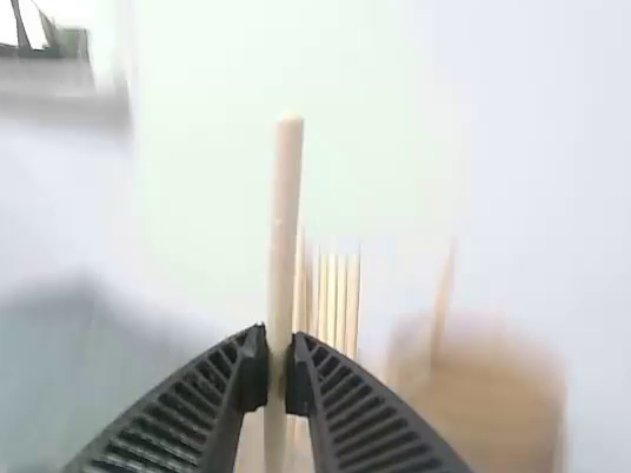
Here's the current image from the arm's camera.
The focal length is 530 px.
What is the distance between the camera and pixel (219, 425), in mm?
92 mm
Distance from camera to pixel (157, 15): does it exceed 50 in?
no
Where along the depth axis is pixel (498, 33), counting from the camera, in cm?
41.2 cm
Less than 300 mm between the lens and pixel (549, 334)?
no
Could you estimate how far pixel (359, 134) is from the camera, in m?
0.493 m
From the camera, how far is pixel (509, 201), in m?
0.445 m
